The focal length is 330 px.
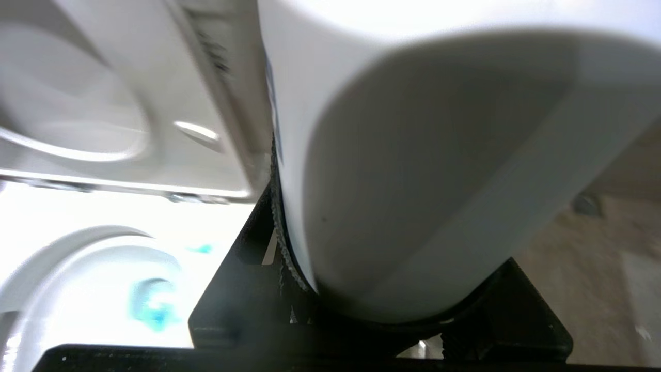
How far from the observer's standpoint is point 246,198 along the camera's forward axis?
497mm

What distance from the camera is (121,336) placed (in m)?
0.601
